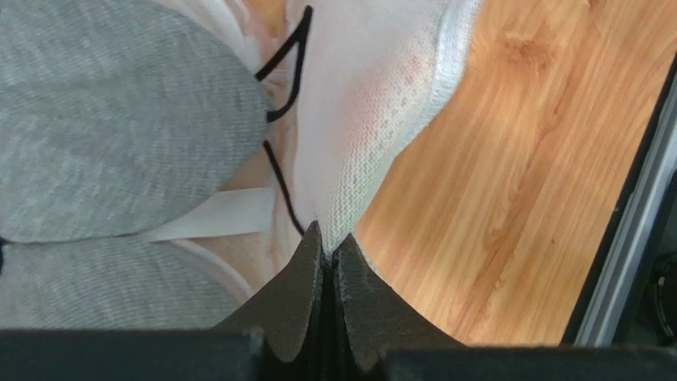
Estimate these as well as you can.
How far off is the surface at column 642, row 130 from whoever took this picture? 40.2 cm
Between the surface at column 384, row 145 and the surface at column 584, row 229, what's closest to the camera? The surface at column 384, row 145
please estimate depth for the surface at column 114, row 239 24.7 cm
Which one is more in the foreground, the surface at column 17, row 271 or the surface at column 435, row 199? The surface at column 17, row 271
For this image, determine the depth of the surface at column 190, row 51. 26.2 cm
